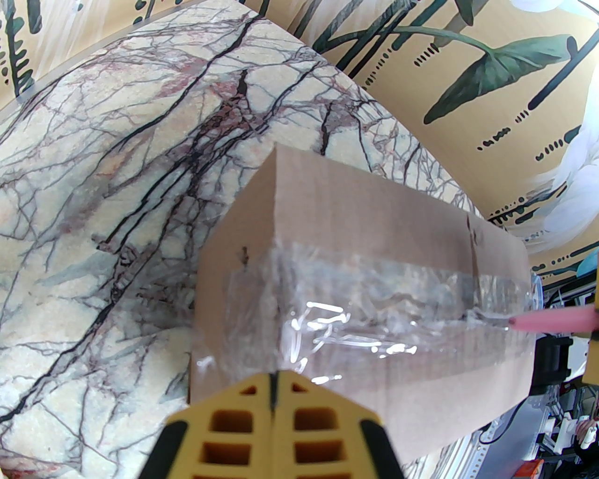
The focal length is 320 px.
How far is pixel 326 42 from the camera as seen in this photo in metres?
0.473

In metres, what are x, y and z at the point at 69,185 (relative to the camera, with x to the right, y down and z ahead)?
(-0.179, -0.039, 0.232)

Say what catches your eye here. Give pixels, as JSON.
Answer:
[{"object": "clear tape", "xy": [374, 300]}]

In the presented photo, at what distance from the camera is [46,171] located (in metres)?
0.224

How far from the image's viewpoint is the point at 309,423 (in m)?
0.071

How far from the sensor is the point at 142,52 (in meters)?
0.310

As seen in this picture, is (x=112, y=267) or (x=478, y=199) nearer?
(x=112, y=267)

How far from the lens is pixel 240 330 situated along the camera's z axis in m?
0.121

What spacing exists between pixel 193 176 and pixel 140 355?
16.6 cm

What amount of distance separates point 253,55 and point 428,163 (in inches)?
12.53

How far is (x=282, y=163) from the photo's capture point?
0.115m

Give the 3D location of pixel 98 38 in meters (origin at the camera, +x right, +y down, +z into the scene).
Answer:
(-0.229, -0.253, 0.299)

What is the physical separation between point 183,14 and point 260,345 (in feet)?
1.507

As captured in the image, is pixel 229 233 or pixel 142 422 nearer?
pixel 229 233

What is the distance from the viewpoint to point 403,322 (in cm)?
11.5

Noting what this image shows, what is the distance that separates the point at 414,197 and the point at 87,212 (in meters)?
0.244

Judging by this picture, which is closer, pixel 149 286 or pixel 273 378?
pixel 273 378

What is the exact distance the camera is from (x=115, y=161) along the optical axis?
0.257 meters
